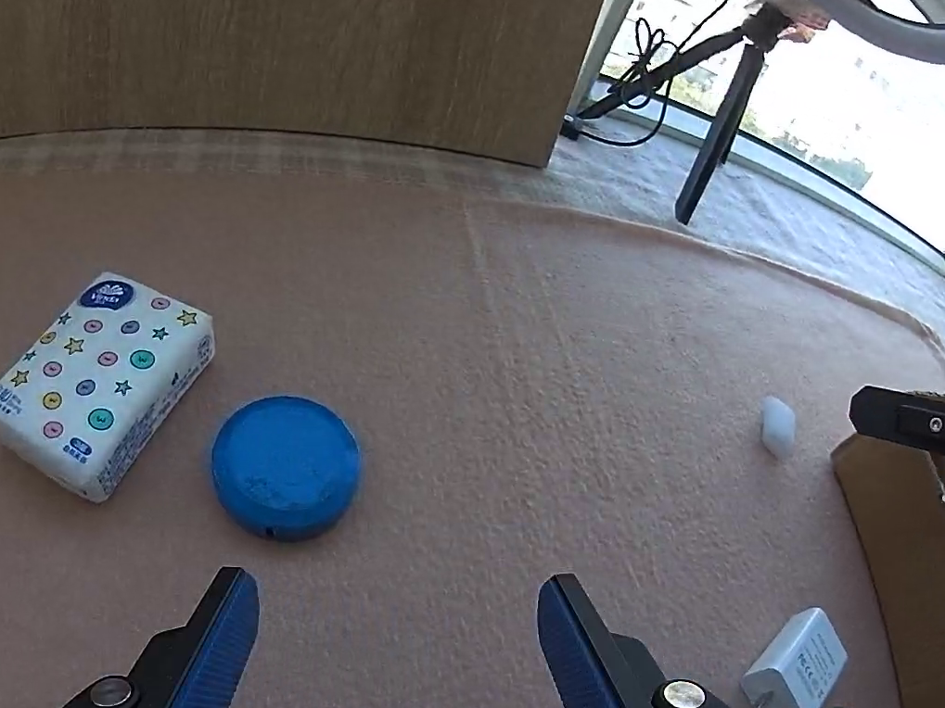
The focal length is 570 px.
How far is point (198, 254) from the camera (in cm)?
24.2
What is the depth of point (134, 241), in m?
0.238
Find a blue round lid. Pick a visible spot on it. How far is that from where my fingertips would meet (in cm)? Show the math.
Where the fingertips would meet: pixel (398, 577), depth ≈ 13.1 cm
Blue round lid: pixel (285, 459), depth ≈ 18.5 cm
Forward = object depth - fingertip depth = 18.5 - 13.1 = 5.4 cm
Right of the fingertips ≈ -3.7 cm
Down from the fingertips ≈ -2.5 cm
Straight-line distance = √(forward² + right² + down²) = √(5.4² + (-3.7)² + (-2.5)²) = 7.0 cm
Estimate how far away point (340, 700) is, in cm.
16.1
